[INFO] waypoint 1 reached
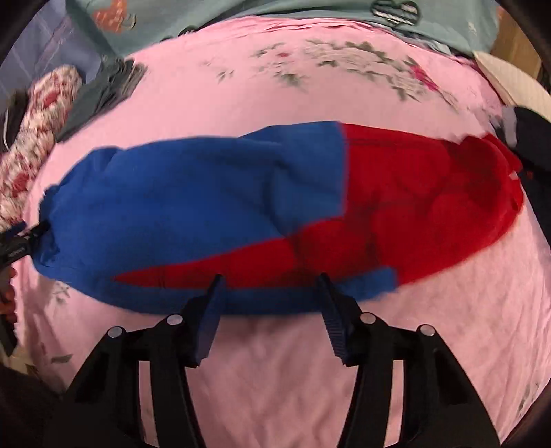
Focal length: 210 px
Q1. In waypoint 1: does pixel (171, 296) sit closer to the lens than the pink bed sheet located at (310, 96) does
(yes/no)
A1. yes

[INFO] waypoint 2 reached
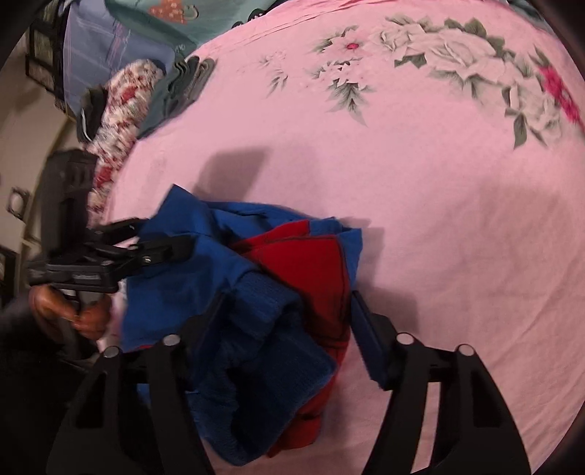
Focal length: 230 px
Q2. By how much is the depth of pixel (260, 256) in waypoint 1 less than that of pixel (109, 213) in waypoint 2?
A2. 35cm

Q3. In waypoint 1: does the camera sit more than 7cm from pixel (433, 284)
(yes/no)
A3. yes

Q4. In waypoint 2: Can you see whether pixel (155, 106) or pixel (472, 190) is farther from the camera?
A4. pixel (155, 106)

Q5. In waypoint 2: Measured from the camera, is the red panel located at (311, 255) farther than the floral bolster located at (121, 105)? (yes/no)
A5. no

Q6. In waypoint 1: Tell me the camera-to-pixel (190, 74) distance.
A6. approx. 26cm

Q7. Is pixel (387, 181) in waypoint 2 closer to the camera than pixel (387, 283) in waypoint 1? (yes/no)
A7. no

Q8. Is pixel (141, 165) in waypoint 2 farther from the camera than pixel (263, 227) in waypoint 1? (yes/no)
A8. yes

